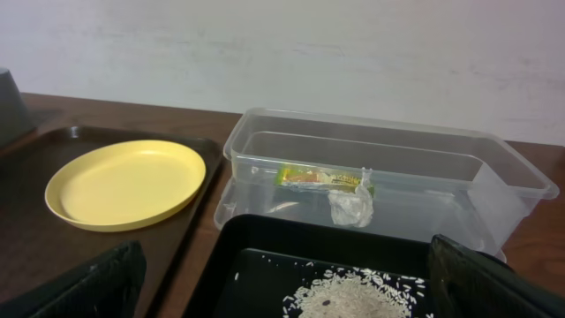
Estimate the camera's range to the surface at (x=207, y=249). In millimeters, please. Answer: 296 millimeters
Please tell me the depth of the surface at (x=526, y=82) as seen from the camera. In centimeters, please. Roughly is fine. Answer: 52 centimeters
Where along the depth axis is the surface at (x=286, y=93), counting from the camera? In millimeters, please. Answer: 579 millimeters
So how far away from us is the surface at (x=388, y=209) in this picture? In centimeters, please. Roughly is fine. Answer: 30 centimeters
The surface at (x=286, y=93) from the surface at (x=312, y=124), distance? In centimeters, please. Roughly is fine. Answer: 22 centimeters
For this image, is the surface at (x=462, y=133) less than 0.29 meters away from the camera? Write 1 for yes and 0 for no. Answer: 0
